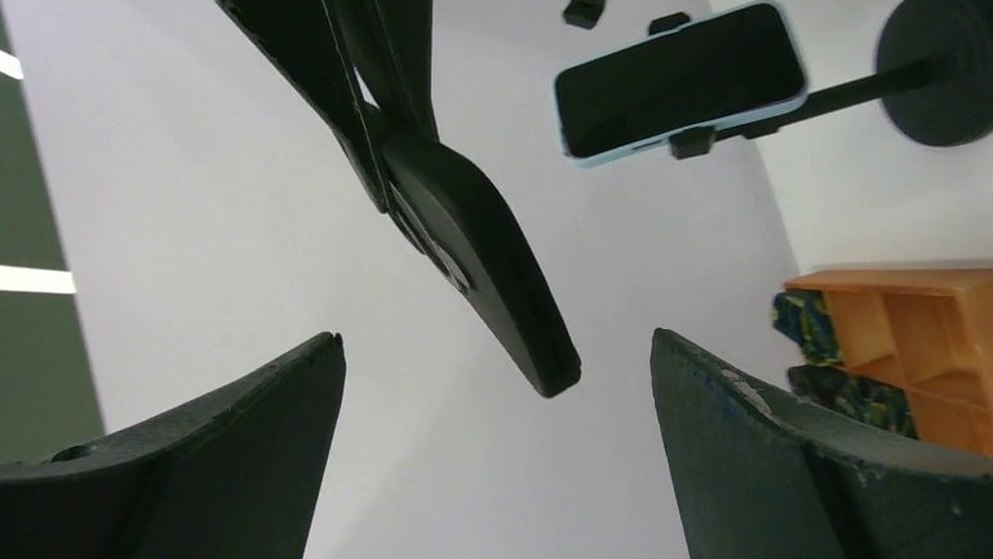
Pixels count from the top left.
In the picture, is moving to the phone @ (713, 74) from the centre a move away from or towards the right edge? Towards.
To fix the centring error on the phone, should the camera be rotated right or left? Right.
